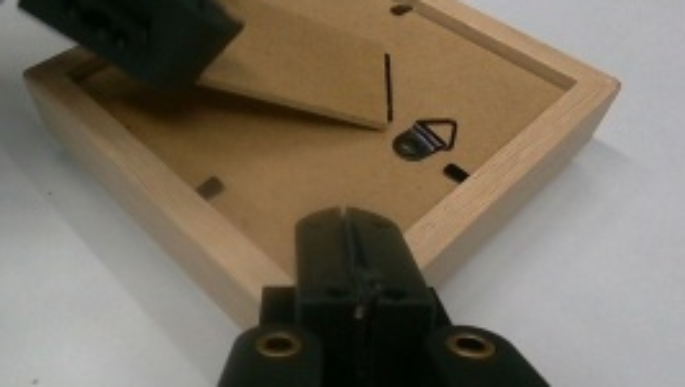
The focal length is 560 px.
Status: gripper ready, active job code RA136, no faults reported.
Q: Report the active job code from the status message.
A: The active job code is RA136.
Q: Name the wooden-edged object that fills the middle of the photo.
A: A picture frame, seen from behind
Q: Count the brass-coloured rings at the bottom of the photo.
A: There are two brass-coloured rings.
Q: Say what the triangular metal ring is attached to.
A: The brown backing board
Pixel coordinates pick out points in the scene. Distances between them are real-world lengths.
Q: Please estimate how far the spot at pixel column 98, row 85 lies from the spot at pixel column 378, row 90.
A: 7.9 centimeters.
